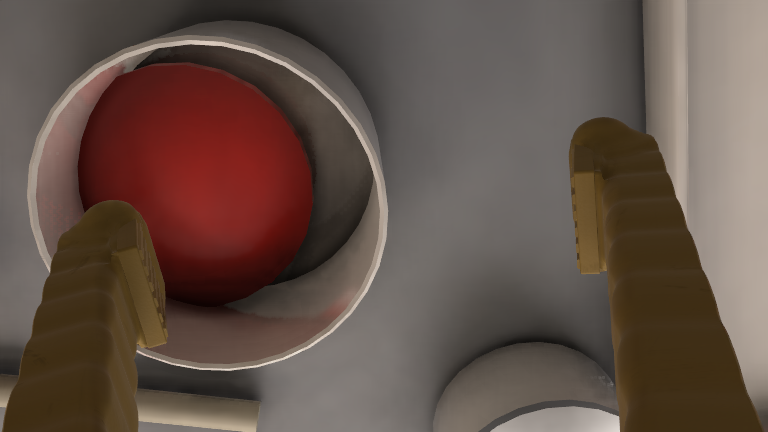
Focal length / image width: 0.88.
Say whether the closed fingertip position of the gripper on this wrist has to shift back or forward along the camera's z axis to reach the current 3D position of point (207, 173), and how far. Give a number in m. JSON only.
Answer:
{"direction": "forward", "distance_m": 0.043}

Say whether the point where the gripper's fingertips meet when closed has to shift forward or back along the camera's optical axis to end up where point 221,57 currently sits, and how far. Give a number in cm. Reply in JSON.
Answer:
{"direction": "forward", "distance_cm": 6.2}

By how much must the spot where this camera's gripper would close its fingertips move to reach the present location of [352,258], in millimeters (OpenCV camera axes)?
(-6, 19, 65)

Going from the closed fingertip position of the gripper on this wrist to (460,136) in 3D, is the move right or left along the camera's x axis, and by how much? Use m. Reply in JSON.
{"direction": "right", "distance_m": 0.044}

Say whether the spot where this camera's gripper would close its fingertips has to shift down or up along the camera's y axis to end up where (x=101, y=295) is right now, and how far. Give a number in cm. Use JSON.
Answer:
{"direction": "down", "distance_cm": 2.0}

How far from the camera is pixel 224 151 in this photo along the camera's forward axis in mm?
275

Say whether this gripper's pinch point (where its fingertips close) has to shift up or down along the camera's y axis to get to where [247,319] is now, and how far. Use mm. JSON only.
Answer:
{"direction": "down", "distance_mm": 47}

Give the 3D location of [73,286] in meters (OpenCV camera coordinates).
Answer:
(-0.081, 0.018, 0.176)

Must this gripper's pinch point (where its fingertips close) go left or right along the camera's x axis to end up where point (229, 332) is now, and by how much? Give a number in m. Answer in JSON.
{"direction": "left", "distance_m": 0.059}

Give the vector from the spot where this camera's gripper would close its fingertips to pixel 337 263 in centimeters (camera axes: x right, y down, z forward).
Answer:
(-1.4, 2.3, 8.2)

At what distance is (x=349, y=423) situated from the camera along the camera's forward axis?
14.62 inches

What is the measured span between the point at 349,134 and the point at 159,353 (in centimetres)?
12.5

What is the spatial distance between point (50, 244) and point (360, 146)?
0.444ft

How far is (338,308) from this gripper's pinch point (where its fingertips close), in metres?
0.054

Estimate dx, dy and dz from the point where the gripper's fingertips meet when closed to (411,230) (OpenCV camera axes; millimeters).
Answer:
(21, 8, 100)

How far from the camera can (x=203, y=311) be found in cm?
30.6

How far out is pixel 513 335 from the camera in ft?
1.171

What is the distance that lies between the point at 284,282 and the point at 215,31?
13.5 cm

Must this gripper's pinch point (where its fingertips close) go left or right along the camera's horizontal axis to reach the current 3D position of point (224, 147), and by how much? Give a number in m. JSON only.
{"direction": "left", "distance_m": 0.057}

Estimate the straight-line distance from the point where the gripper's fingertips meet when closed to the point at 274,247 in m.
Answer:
0.076
